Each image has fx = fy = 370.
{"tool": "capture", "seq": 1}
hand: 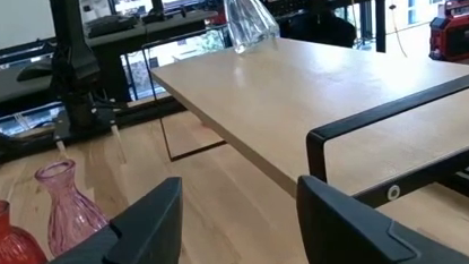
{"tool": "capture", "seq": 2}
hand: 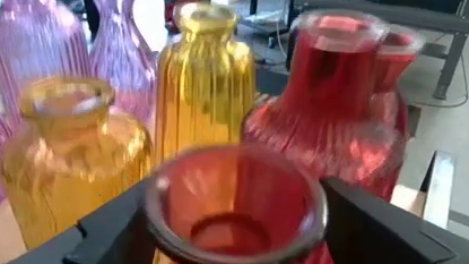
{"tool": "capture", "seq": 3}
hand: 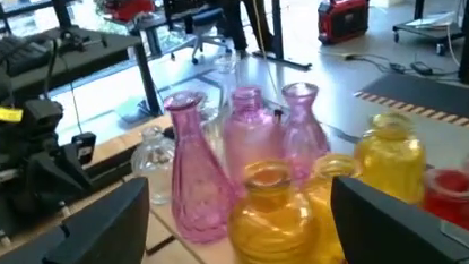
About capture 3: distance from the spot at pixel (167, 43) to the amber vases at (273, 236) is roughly 370.0 centimetres
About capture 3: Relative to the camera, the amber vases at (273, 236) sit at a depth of 23.7 centimetres.
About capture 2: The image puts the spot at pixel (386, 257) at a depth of 7.5 centimetres.
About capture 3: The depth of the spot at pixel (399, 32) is 359.5 centimetres.
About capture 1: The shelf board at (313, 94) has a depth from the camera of 29.8 centimetres.
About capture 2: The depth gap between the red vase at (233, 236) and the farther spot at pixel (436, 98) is 262.2 centimetres.
